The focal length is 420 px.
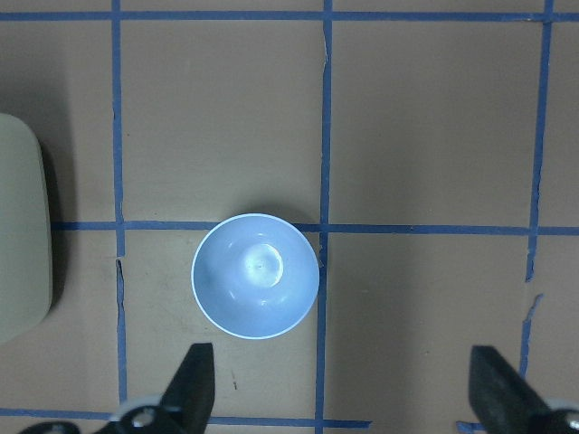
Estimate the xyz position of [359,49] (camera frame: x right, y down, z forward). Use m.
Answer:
(0.076, -0.189, 0.468)

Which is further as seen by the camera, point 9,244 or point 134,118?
point 134,118

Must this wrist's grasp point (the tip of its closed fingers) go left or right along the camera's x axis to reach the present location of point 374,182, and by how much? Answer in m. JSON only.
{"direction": "right", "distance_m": 0.083}

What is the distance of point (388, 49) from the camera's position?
46.7 cm

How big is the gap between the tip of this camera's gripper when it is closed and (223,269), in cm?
33.0

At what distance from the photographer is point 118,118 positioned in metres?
0.48

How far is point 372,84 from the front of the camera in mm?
471

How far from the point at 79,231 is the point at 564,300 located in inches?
22.66

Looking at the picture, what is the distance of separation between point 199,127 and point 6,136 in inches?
7.68

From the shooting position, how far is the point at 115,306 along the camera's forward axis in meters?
0.51

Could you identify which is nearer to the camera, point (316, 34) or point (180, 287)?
point (316, 34)

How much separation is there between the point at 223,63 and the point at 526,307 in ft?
1.47

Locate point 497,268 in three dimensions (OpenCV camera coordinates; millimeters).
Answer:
(237, 58, 485)

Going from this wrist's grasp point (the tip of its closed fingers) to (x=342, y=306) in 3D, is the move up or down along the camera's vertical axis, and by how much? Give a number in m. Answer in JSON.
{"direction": "down", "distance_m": 0.046}

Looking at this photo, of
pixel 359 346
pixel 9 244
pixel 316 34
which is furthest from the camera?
pixel 359 346

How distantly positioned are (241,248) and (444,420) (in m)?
0.32

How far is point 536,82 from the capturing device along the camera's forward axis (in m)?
0.47

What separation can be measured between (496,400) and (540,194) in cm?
42.3

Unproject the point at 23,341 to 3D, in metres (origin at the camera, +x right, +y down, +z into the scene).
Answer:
(-0.330, 0.151, 0.514)

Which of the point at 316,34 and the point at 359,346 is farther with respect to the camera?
the point at 359,346

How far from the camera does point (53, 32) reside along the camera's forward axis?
47.8 cm

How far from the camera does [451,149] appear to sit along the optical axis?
18.69 inches

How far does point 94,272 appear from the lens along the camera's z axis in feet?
1.65

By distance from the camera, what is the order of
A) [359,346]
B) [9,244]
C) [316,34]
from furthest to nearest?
[359,346] → [316,34] → [9,244]

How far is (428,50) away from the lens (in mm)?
466

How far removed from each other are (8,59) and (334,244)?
17.11 inches

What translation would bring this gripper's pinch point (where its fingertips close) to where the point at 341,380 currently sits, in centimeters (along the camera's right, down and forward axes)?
(4.7, 13.7, 34.4)
